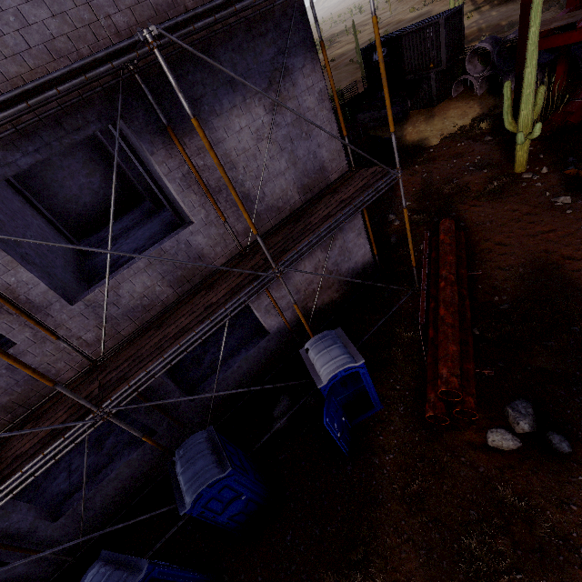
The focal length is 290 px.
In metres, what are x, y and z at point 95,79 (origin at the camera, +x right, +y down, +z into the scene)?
(-3.08, -3.33, 4.59)

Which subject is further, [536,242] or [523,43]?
[523,43]

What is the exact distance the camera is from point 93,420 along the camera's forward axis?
192 inches

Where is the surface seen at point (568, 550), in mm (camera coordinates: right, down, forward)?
(4546, 4248, 4762)

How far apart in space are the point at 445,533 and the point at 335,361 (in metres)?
3.69

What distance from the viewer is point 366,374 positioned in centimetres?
650

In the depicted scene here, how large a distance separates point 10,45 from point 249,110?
12.5 ft

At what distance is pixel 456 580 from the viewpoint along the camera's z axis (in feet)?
16.3

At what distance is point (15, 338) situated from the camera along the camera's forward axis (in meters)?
5.35

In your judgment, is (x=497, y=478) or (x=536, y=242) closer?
(x=497, y=478)

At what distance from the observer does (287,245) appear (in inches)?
257

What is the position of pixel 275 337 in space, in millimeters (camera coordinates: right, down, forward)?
(-468, 1460, 9070)

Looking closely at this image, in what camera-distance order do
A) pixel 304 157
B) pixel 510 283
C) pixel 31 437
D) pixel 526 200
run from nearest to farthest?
pixel 31 437 < pixel 304 157 < pixel 510 283 < pixel 526 200

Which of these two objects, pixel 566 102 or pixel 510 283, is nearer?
pixel 510 283

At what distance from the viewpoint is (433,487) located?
19.7 ft

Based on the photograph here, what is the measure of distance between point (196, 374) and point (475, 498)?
27.6ft

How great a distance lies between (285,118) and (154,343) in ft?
19.0

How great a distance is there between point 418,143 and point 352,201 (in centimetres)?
1481

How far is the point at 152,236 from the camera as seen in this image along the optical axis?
34.1 feet

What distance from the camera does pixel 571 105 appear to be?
41.3 ft

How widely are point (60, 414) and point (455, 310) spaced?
8974 mm

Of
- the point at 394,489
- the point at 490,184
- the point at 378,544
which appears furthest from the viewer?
the point at 490,184

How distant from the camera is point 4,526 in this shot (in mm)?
6379
